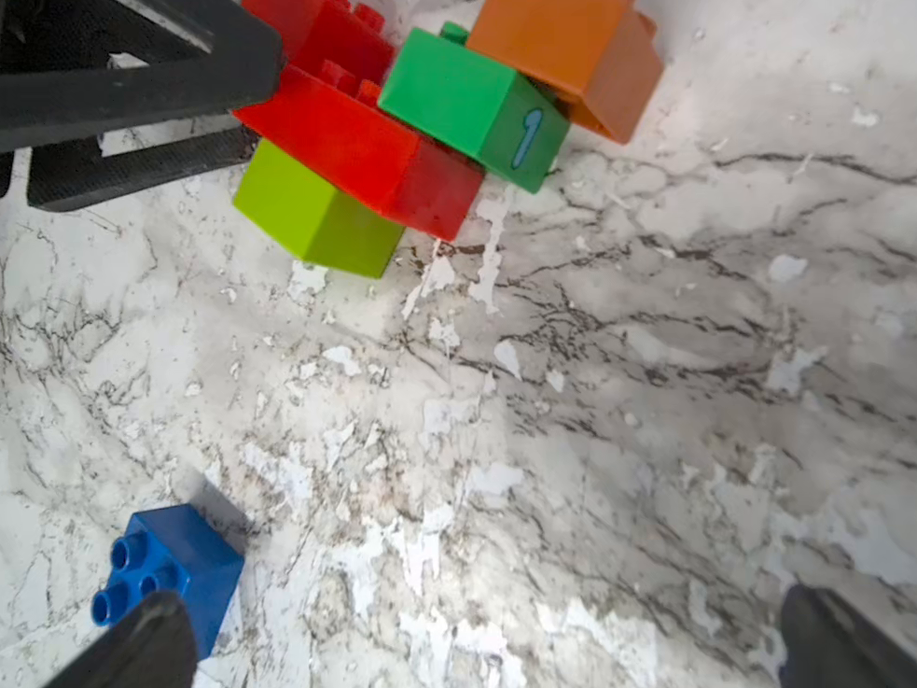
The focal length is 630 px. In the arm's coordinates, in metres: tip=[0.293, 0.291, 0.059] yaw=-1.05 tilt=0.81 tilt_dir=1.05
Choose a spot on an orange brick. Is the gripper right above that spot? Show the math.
Orange brick: at (570, 31)
Where the gripper would land: (585, 565)
Offset right in the picture: about 0.012 m (measured in the arm's xy plane; from this camera angle, the point appears left of the landing spot)
Offset up in the picture: about 0.101 m
Picture right, in the arm's axes = (cos(yaw), sin(yaw)) = (cos(-1.05), sin(-1.05)) = (0.498, -0.867)
Picture up, in the arm's axes = (-sin(yaw), cos(yaw)) = (0.867, 0.498)
Move = offset right * picture right + offset up * picture up = 0.012 * (0.498, -0.867) + 0.101 * (0.867, 0.498) = (0.094, 0.040) m
Target = tip + move = (0.293, 0.291) + (0.094, 0.040) = (0.387, 0.331) m
Distance to move = sqrt(0.094^2 + 0.040^2) = 0.102 m
Lined up (within 0.02 m)? 0.102 >= 0.02, so no
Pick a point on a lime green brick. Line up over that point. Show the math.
Lime green brick: at (333, 233)
Where the gripper would land: (585, 565)
Offset right in the picture: about -0.053 m
Offset up in the picture: about 0.072 m
Picture right, in the arm's axes = (cos(yaw), sin(yaw)) = (cos(-1.05), sin(-1.05)) = (0.498, -0.867)
Picture up, in the arm's axes = (-sin(yaw), cos(yaw)) = (0.867, 0.498)
Move = offset right * picture right + offset up * picture up = -0.053 * (0.498, -0.867) + 0.072 * (0.867, 0.498) = (0.036, 0.082) m
Target = tip + move = (0.293, 0.291) + (0.036, 0.082) = (0.329, 0.373) m
Distance to move = sqrt(0.036^2 + 0.082^2) = 0.090 m
Lined up already (within 0.02 m)? 0.090 >= 0.02, so no
